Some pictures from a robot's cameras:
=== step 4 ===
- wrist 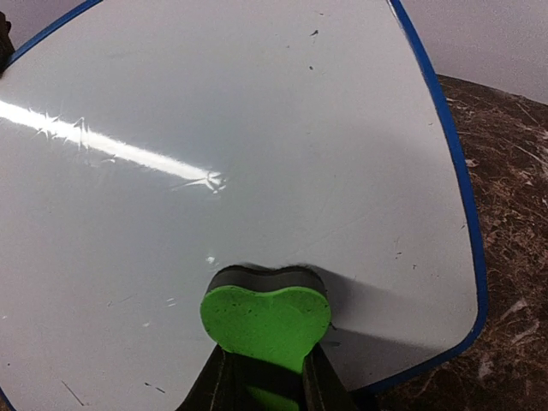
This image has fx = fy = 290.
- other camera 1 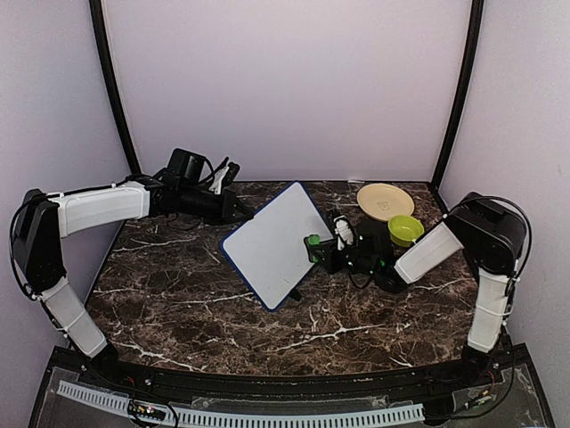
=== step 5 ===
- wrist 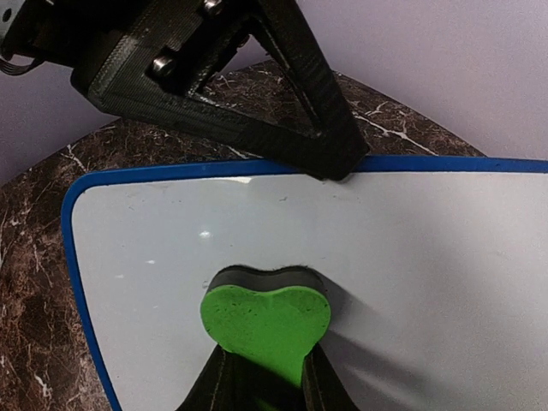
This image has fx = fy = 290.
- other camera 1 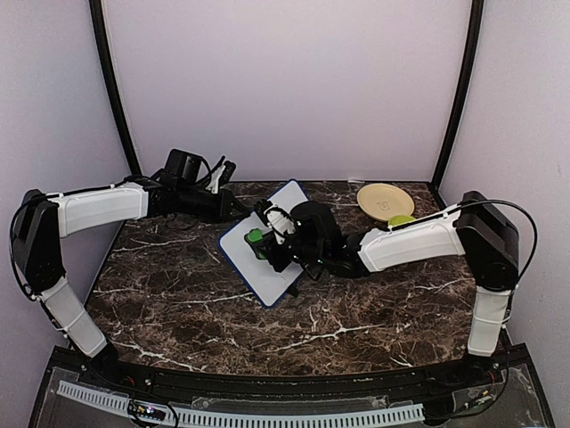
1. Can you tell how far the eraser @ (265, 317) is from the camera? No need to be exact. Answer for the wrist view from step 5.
around 8 centimeters
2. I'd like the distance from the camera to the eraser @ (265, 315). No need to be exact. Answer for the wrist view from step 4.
around 8 centimeters
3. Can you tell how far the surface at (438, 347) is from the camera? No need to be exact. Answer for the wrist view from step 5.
around 10 centimeters
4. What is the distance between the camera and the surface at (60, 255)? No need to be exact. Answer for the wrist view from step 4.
around 11 centimeters
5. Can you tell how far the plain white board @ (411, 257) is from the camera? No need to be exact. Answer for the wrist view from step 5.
around 10 centimeters
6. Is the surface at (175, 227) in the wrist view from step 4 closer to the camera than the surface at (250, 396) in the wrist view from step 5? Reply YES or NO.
NO
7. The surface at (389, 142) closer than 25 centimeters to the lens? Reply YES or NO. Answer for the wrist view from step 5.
NO
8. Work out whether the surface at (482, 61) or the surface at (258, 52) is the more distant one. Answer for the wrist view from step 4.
the surface at (482, 61)
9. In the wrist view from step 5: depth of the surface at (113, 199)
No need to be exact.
around 10 centimeters
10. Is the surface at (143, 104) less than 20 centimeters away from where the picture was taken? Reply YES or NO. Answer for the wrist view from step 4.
YES
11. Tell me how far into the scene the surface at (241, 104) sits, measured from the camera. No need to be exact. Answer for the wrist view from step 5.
around 46 centimeters
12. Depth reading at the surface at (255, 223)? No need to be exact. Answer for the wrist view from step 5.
around 10 centimeters
